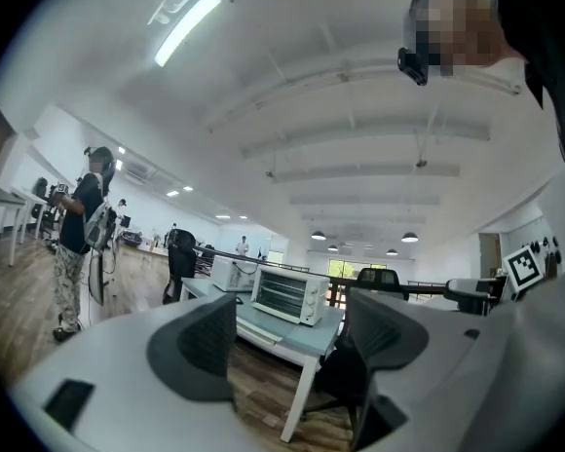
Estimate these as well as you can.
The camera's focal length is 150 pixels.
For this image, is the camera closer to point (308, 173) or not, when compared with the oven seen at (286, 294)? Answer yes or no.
no
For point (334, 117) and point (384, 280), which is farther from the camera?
point (334, 117)
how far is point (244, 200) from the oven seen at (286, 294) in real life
approx. 11.7 feet
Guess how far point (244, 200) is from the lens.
approx. 13.2 feet
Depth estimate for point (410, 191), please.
approx. 11.3 feet
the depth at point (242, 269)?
approx. 3.6 feet
